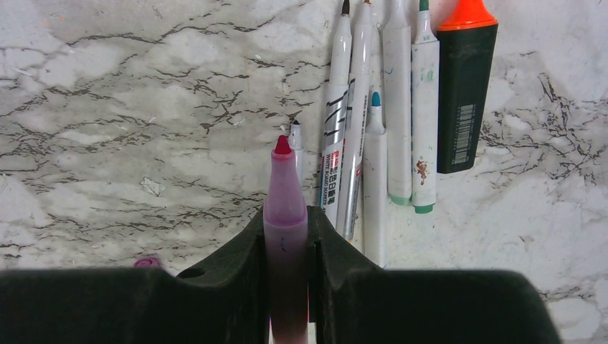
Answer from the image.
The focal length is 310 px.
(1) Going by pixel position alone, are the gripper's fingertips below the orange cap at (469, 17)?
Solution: Yes.
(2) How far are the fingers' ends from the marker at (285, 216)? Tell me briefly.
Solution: Roughly 57 millimetres.
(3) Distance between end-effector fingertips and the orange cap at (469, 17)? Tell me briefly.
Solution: About 119 millimetres from the orange cap at (469, 17).
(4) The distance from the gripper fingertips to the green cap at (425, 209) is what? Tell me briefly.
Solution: Looks like 80 millimetres.
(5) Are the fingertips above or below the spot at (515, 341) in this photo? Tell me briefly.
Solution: In the photo, the fingertips are above the spot at (515, 341).
